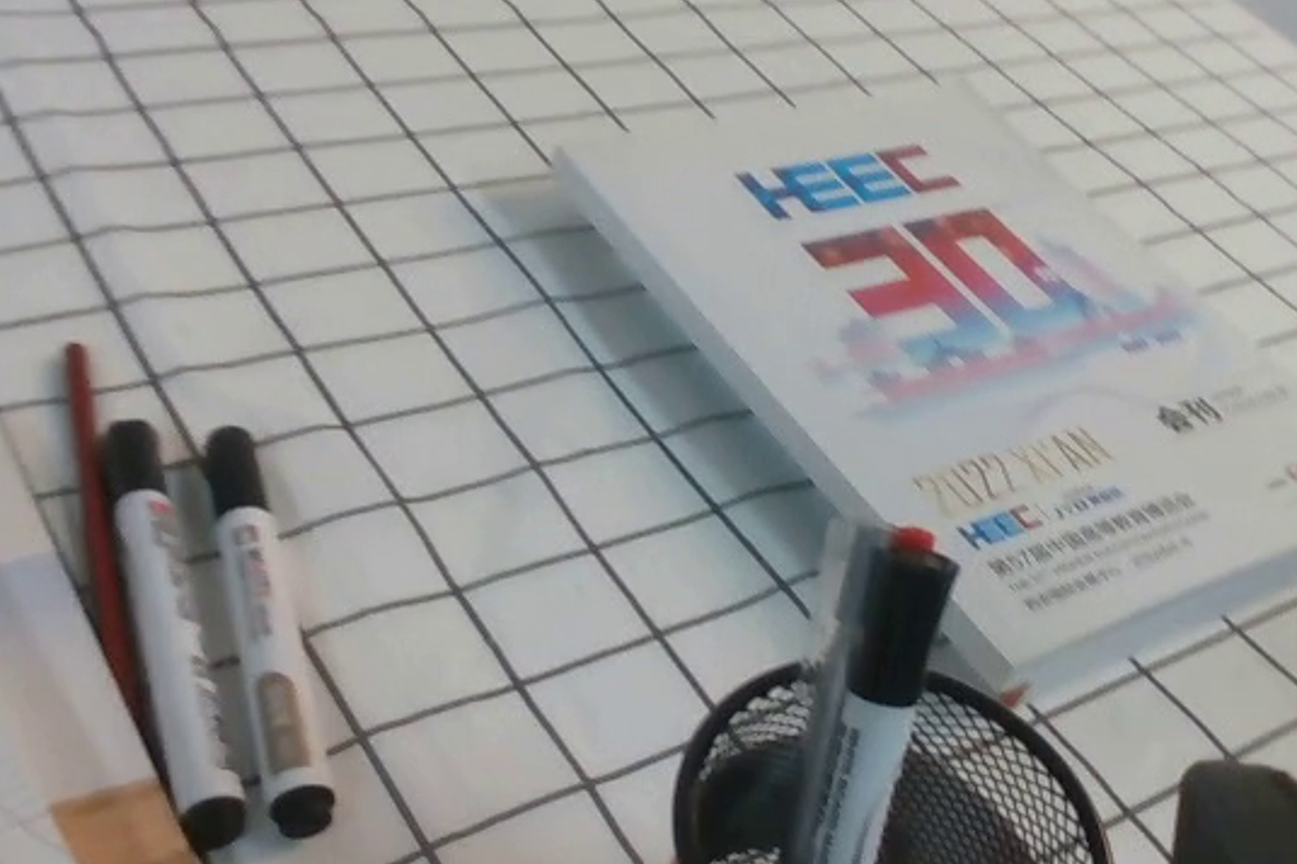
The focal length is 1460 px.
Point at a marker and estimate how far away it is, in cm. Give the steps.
Location: (294, 761)
Endpoints: (235, 639), (296, 625)
Size in pixels = sqrt((296 - 235)^2 + (639 - 625)^2) = 63 px
Actual size: about 1.6 cm
Depth = focal length * actual size / size in pixels = 1460 * 1.6 / 63 = 37.1 cm
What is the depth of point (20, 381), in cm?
45.5
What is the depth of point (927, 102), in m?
0.661
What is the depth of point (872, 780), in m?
0.297
